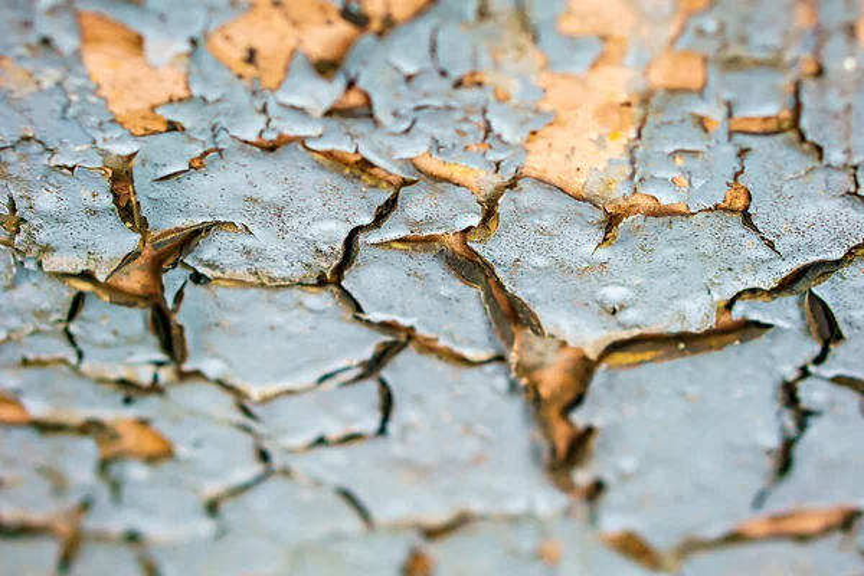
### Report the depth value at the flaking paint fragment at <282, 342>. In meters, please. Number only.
0.107

